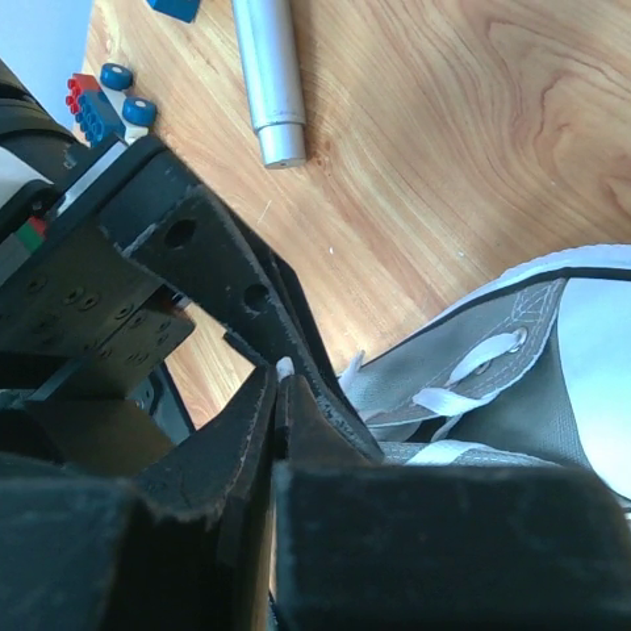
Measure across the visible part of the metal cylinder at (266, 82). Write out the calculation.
Physical size ≈ 2.9 cm
Edge pixels: (246, 86), (298, 77)
Apparent size = √((298 − 246)² + (86 − 77)²) = 53 px
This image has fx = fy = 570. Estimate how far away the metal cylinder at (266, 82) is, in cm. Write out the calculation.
Depth = focal length × physical size / apparent size = 570 × 2.9 / 53 = 31.2 cm
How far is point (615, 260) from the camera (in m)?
0.171
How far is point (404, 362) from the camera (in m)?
0.244
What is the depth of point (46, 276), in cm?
12.3
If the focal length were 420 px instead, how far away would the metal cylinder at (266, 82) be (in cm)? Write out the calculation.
Depth = focal length × physical size / apparent size = 420 × 2.9 / 53 = 23.0 cm
